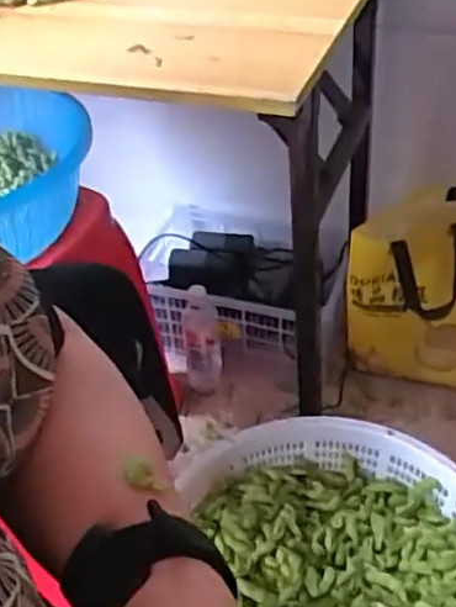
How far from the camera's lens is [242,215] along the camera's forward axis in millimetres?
1523

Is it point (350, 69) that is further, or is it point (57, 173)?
point (350, 69)

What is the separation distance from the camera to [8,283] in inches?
13.34

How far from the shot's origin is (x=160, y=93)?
76.0 centimetres

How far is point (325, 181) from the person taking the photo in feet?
3.401

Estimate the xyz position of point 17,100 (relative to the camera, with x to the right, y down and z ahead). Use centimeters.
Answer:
(-30.0, -28.9, 106.3)

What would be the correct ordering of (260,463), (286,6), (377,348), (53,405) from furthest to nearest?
(377,348) → (260,463) → (286,6) → (53,405)

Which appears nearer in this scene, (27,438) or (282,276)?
(27,438)

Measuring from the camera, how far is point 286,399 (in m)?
1.417

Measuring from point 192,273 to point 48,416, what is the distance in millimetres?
1139

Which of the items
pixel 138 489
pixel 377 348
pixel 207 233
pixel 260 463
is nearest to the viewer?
pixel 138 489

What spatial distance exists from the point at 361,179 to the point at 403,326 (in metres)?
0.284

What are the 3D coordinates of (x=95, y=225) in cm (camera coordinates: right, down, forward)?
(-20.3, -12.0, 114.4)

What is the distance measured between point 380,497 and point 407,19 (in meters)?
0.752

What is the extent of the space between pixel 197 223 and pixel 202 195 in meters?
0.061

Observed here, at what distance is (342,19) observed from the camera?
35.54 inches

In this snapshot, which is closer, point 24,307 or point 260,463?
point 24,307

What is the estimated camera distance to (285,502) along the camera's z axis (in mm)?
988

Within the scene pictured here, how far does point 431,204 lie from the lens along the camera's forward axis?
1.299 m

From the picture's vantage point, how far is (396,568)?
35.60 inches

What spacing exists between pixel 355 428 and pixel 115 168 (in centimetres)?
82.4

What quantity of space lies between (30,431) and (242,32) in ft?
2.160

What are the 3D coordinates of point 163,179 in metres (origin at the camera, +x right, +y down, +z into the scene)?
(-0.134, -0.257, 1.552)
